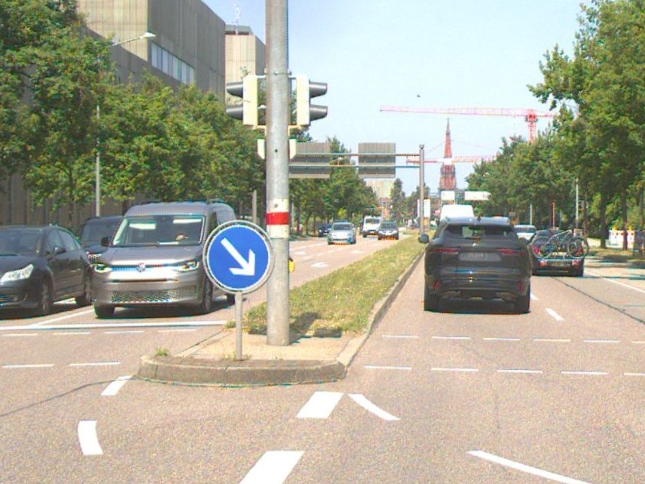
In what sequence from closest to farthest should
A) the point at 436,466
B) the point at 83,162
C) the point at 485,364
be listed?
the point at 436,466
the point at 485,364
the point at 83,162

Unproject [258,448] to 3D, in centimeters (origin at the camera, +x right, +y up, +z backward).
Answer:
(-42, -133, -893)

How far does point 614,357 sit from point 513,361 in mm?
1444

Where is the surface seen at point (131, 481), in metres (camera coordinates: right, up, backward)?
(-1.10, -1.33, -7.82)

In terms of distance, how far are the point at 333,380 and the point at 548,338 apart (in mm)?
6019

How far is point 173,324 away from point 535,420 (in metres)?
9.85

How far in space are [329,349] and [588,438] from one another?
6.40m

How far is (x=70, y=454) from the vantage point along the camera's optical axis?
872 centimetres

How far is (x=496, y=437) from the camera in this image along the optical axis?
9239 mm

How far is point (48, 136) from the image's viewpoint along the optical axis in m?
51.9

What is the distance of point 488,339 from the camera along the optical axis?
17.2 meters

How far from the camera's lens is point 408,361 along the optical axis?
14.3 m

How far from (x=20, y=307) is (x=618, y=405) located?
1293cm

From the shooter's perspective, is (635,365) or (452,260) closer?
(635,365)

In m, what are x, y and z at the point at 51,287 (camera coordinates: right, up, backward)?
(-4.50, -0.73, -22.57)

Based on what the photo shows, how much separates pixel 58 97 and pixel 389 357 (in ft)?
111

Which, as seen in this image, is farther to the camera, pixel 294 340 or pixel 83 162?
pixel 83 162

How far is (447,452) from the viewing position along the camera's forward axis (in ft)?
28.1

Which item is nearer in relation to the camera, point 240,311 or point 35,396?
point 35,396

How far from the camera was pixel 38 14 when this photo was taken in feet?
157

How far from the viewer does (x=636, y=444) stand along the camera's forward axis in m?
9.04

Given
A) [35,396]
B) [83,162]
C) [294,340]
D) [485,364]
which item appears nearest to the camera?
[35,396]

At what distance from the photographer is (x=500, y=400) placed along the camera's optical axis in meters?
11.3
